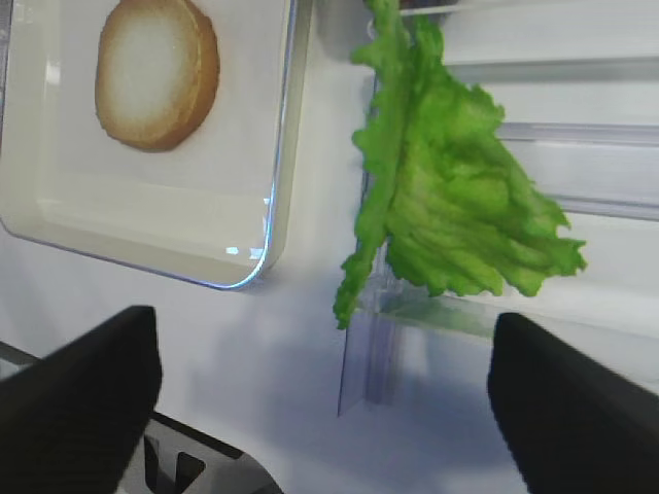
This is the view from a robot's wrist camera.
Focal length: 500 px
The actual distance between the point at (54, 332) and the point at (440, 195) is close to 34.1 centimeters.
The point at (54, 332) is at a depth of 38.1 centimeters.
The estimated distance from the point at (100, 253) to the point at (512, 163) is 26.8 centimeters.
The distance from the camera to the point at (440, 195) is 16.0 centimeters.
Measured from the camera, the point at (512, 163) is 12.8 centimeters away.
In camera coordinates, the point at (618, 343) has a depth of 19.4 centimeters.
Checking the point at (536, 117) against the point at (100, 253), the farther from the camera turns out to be the point at (100, 253).
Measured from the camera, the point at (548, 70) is 20.7 centimeters away.
